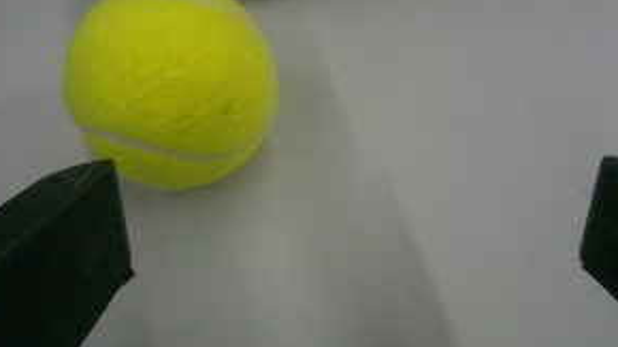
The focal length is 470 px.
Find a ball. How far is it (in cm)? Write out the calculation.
Pixel: (173, 81)
Endpoints: (64, 83), (275, 83)
Size in the image = 275 - 64 = 211 px
True size ≈ 6.2 cm
Distance from the camera = focal length * true size / size in the image = 470 * 6.2 / 211 = 13.8 cm
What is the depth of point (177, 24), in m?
0.128
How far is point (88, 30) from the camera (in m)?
0.132
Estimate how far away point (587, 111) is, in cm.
18.8
